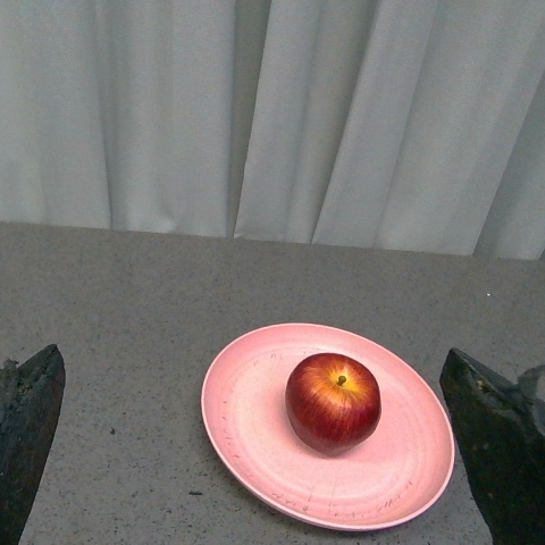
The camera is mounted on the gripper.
**Looking at this shot, are the fingertips on the left side of the apple near (333, 392)? (Y/N)**
Y.

**Will moving the gripper forward by 40 centimeters overshoot the pink plate near (391, 477) at the fingertips? (Y/N)**
Y.

**hey, quick one: which side does the pink plate near (391, 477) need to scoot toward to be centred horizontally in the picture?**
Left.

**If the robot picked up the pink plate near (391, 477), which way would it have to carry it in the image to reach the apple near (333, 392), down or up?**
Up.

